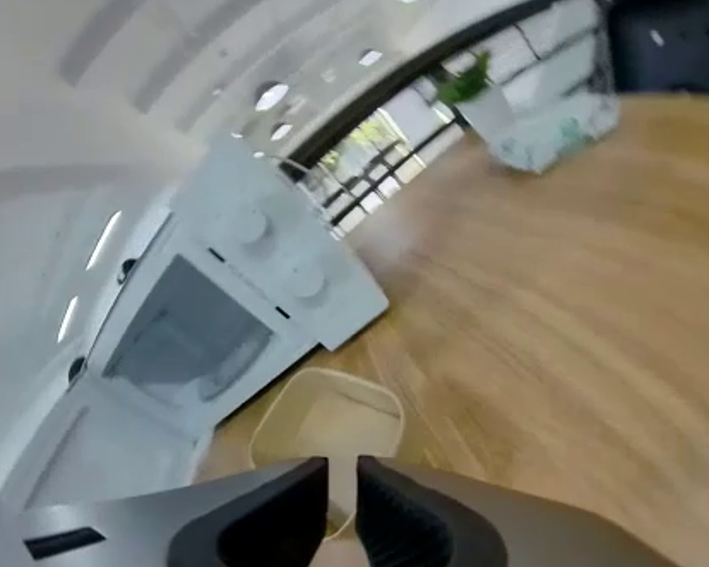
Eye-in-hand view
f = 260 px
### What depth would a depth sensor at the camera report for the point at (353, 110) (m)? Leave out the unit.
0.728

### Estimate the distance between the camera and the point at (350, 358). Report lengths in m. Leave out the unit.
0.308

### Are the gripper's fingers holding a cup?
No, they aren't holding a cup.

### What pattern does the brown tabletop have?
It has a streaky wood-grain pattern.

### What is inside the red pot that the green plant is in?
The plant's pot is white, not red.

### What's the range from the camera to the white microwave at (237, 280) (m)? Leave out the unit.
0.294

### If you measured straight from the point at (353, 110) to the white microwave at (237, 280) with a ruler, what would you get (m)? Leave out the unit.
0.687

